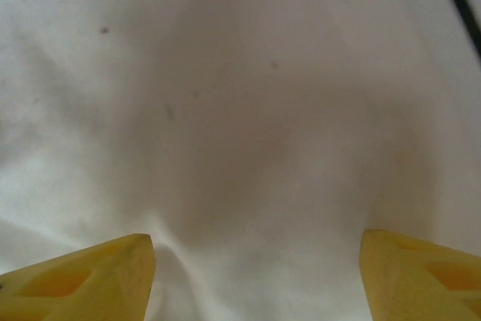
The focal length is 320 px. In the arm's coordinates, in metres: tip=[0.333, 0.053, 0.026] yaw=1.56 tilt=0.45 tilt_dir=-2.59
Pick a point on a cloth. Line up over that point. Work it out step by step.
Cloth: pixel (228, 94)
Where the gripper would land: (267, 227)
Offset right in the picture ≈ -0.012 m
Offset up in the picture ≈ 0.045 m
Picture right, in the arm's axes = (cos(yaw), sin(yaw)) = (cos(1.56), sin(1.56)) = (0.011, 1.000)
Picture up, in the arm's axes = (-sin(yaw), cos(yaw)) = (-1.000, 0.011)
Move = offset right × picture right + offset up × picture up = -0.012 × (0.011, 1.000) + 0.045 × (-1.000, 0.011) = (-0.045, -0.012) m
Target = tip + move = (0.333, 0.053) + (-0.045, -0.012) = (0.288, 0.041) m
Length of the move = √((-0.045)² + (-0.012)²) = 0.047 m
Lined up to begin with (within 0.02 m)? 0.047 ≥ 0.02, so no
